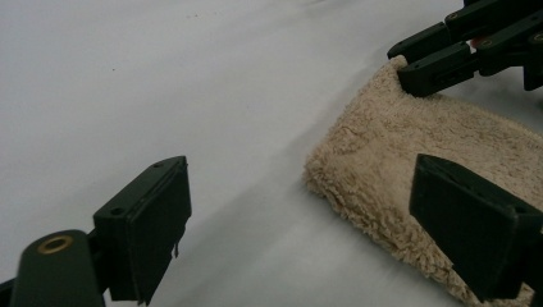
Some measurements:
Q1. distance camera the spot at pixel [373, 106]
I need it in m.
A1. Approximately 0.170 metres.

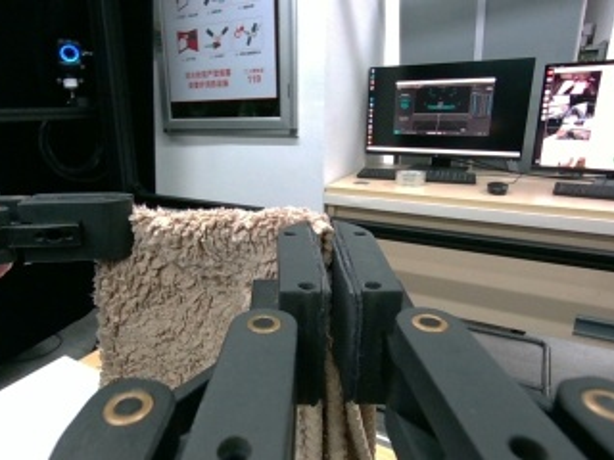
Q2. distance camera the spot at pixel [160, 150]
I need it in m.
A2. Approximately 1.785 metres.

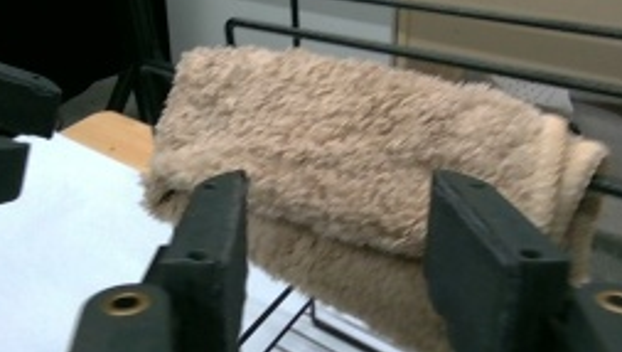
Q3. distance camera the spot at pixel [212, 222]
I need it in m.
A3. Approximately 0.085 metres.

